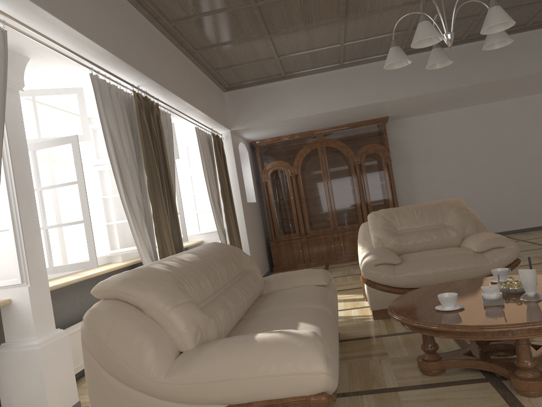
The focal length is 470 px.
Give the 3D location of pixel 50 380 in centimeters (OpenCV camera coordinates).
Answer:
(-131, 104, 277)

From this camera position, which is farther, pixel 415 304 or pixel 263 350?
pixel 415 304

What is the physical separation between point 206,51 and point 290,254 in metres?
4.02

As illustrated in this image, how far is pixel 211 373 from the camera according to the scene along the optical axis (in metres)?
1.83

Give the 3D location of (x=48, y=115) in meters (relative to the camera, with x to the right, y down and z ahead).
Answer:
(-1.96, -0.77, 4.13)

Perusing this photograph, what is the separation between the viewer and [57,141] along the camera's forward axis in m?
3.22

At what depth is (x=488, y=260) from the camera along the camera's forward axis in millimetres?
3863

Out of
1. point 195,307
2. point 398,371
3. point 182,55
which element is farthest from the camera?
point 182,55

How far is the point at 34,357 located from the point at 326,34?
13.9 feet

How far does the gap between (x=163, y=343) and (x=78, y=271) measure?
256cm

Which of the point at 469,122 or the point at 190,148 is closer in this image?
the point at 190,148

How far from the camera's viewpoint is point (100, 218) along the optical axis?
472 centimetres

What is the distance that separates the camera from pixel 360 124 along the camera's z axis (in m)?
7.88

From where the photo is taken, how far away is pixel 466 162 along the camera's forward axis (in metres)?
8.22

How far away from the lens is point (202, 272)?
8.43 feet

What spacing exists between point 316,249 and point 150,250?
4.63m

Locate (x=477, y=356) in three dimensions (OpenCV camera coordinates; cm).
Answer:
(115, 85, 262)

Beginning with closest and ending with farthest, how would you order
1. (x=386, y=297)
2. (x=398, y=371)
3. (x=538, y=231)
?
(x=398, y=371)
(x=386, y=297)
(x=538, y=231)

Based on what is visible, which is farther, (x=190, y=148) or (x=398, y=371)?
(x=190, y=148)

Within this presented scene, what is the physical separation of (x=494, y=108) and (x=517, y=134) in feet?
1.98

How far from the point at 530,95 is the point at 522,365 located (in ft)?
23.5

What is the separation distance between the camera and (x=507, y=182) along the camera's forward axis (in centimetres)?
812

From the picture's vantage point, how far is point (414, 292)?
3.06 meters
